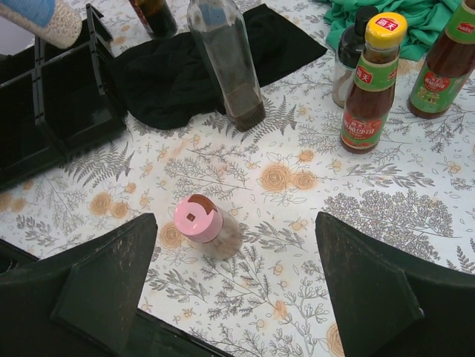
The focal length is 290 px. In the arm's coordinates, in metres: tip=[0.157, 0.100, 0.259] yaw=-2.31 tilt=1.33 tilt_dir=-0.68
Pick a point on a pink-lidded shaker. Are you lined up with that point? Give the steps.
Pink-lidded shaker: pixel (208, 226)
Going straight down, the gripper lands at: (284, 280)
Error right in the image ≈ -0.065 m
Error up in the image ≈ 0.043 m
Image right, in the arm's axes = (cos(yaw), sin(yaw)) = (cos(-2.31), sin(-2.31)) = (-0.674, -0.739)
Image up, in the arm's axes = (-sin(yaw), cos(yaw)) = (0.739, -0.674)
Move = error right * image right + error up * image up = -0.065 * (-0.674, -0.739) + 0.043 * (0.739, -0.674) = (0.076, 0.019) m
New position = tip + move = (0.157, 0.100) + (0.076, 0.019) = (0.233, 0.119) m
Distance to move = sqrt(0.076^2 + 0.019^2) = 0.078 m
Lined up (within 0.02 m)? 0.078 >= 0.02, so no
